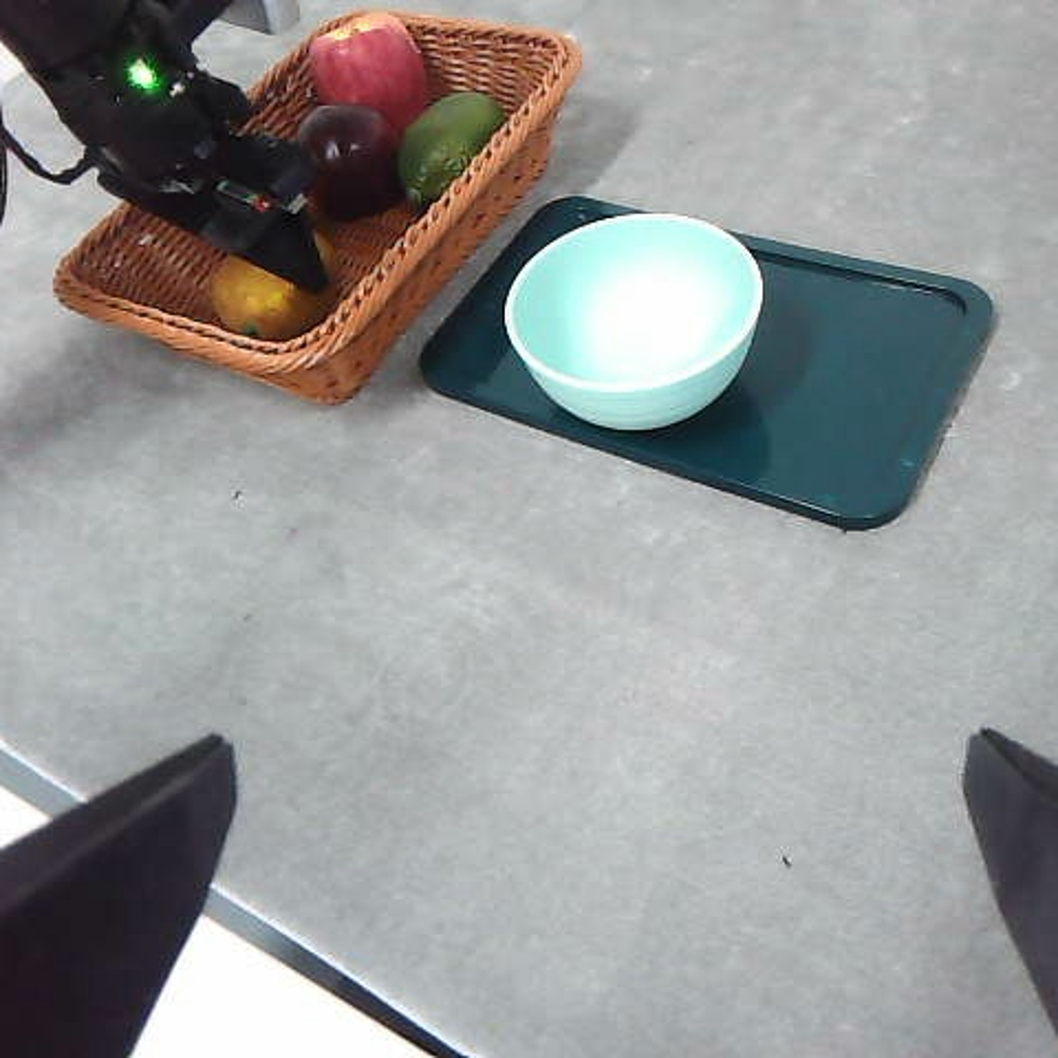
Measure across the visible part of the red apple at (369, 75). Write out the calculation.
Actual size ≈ 6.7 cm
Opposite edges: (315, 89), (422, 63)
Size in pixels = √((422 - 315)² + (89 - 63)²) = 110 px
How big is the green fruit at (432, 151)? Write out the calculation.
Actual size ≈ 7.0 cm
Opposite edges: (404, 184), (483, 95)
Size in pixels = √((483 - 404)² + (184 - 95)²) = 119 px
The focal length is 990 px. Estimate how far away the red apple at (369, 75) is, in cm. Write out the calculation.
Distance from the camera = focal length · actual size / size in pixels = 990 · 6.7 / 110 = 60.3 cm
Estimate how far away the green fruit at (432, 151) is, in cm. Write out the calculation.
Distance from the camera = focal length · actual size / size in pixels = 990 · 7.0 / 119 = 58.2 cm
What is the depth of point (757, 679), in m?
0.40
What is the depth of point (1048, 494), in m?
0.44
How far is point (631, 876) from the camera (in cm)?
36.5
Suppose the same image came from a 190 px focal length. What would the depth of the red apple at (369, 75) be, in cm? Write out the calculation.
Distance from the camera = focal length · actual size / size in pixels = 190 · 6.7 / 110 = 11.6 cm
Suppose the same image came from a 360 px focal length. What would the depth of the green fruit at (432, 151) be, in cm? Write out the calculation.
Distance from the camera = focal length · actual size / size in pixels = 360 · 7.0 / 119 = 21.2 cm
